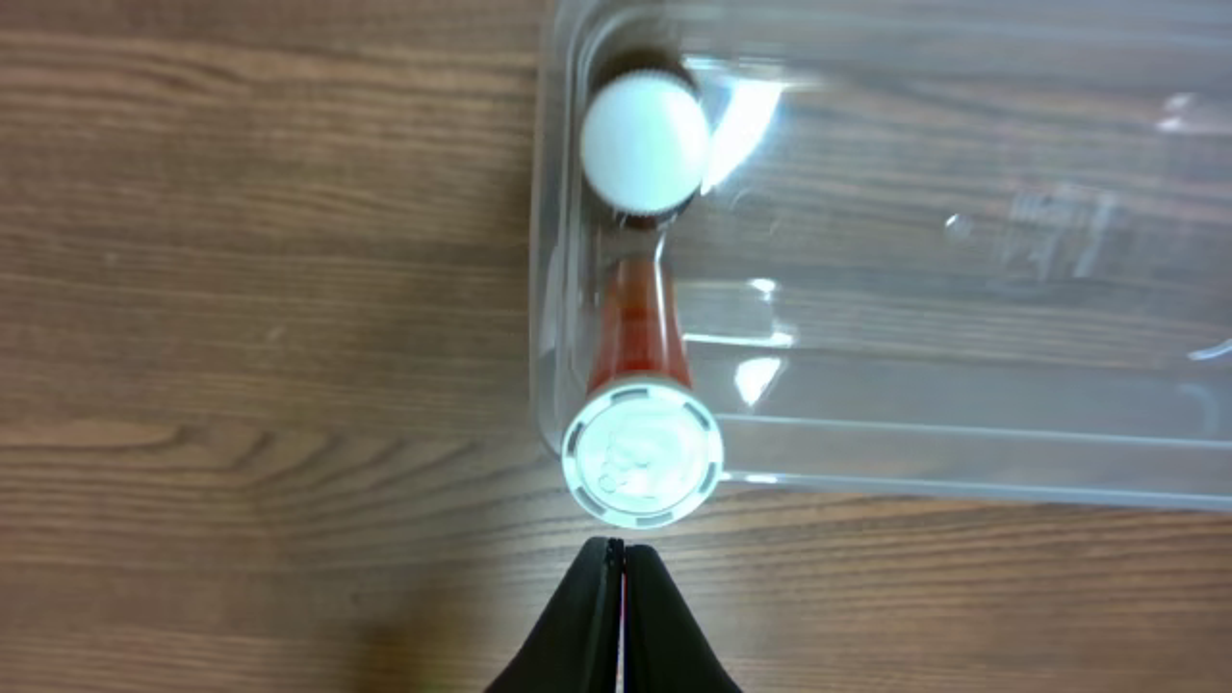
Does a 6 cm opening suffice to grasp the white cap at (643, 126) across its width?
yes
